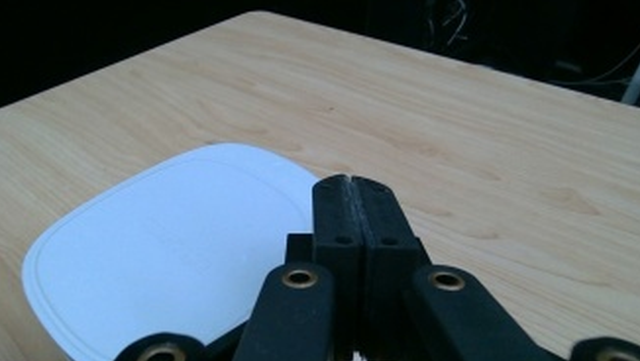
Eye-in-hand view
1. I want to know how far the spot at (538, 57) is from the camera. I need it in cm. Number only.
151.3
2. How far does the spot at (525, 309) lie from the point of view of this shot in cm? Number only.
23.6
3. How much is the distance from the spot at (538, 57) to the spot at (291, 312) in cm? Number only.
170.0
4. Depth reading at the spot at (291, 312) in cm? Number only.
6.4
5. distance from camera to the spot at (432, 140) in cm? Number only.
36.6
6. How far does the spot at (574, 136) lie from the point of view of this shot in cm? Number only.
36.6
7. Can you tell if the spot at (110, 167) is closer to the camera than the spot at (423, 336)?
no
